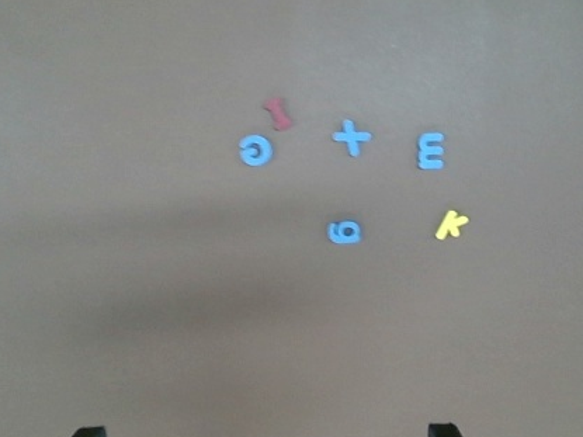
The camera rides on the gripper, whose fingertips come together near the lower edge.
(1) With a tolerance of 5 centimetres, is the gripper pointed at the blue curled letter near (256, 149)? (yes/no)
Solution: no
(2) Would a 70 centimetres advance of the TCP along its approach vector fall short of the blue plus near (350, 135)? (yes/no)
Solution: no
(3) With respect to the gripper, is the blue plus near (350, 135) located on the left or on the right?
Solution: Looks like right.
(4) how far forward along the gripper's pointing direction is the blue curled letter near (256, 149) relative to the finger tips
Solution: About 16.9 inches, forward only.
